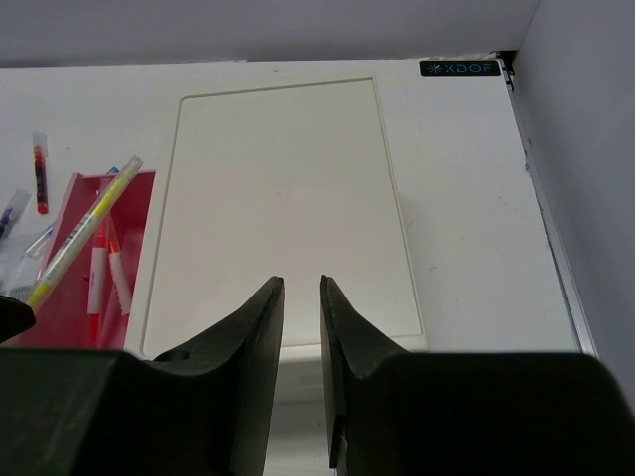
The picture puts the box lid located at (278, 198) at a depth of 10.3 inches.
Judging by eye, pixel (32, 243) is 17.5 inches from the camera.
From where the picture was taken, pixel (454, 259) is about 16.0 inches away.
